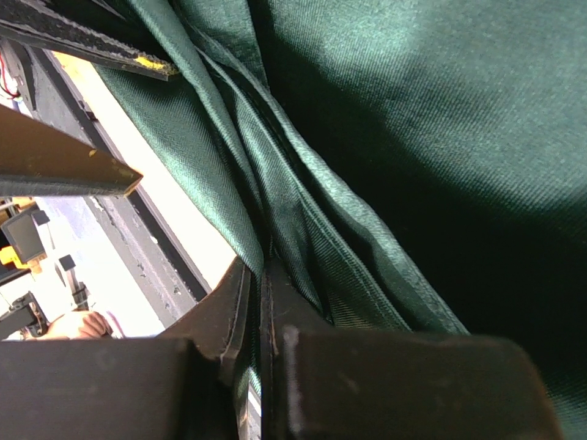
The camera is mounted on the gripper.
Tell me the sideways distance I'd have to cover to line up with the cloth seen at (400,139).
Answer:
right: 0.036 m
